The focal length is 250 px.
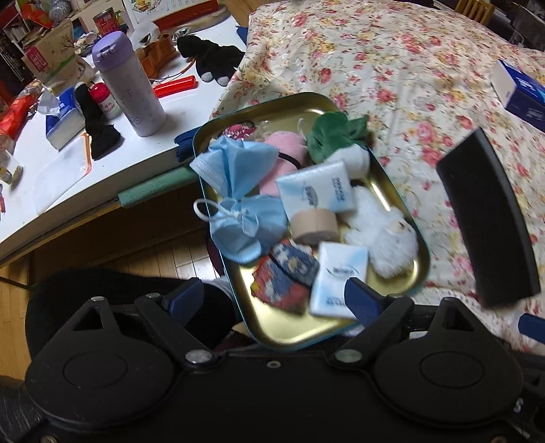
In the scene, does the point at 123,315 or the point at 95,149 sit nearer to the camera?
the point at 123,315

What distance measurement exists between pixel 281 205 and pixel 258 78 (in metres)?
0.205

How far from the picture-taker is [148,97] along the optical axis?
12.65 inches

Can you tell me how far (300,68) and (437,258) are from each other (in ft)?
1.149

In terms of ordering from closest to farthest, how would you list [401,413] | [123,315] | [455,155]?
[401,413]
[123,315]
[455,155]

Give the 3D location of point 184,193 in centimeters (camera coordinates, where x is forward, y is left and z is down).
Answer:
(61.8, 23.0, -7.4)

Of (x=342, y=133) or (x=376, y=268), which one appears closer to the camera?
(x=376, y=268)

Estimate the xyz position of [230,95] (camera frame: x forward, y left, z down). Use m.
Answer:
(0.328, 0.063, -0.181)

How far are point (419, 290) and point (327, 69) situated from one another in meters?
0.325

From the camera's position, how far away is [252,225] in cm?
23.4

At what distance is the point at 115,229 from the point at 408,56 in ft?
2.503

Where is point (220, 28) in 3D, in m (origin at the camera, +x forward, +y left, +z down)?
(0.527, 0.145, -0.524)

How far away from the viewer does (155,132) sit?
0.374 meters

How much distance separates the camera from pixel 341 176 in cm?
23.7

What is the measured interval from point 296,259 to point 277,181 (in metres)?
0.083

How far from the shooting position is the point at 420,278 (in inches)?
9.28

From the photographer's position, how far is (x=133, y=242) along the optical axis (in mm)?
589

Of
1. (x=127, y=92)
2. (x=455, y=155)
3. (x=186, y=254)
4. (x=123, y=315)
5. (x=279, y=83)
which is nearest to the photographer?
(x=123, y=315)

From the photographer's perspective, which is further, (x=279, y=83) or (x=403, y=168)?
(x=279, y=83)

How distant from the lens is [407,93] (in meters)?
0.265

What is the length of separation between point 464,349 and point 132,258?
69.0cm

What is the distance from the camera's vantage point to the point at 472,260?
195mm

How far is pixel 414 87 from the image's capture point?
266mm
